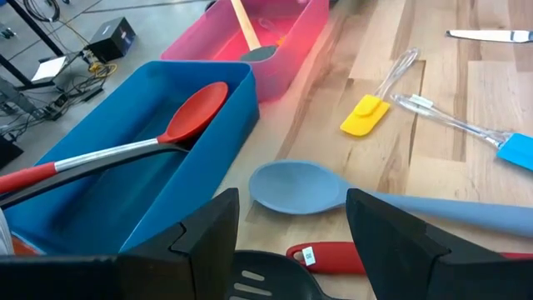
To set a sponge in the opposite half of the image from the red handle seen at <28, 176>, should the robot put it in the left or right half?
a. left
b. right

b

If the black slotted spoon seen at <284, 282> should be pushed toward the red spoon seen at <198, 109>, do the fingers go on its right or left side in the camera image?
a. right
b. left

a

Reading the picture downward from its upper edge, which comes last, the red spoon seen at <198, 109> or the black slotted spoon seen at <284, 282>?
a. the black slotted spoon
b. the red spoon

a

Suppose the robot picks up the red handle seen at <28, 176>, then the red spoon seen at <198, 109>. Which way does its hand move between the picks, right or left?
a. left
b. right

b

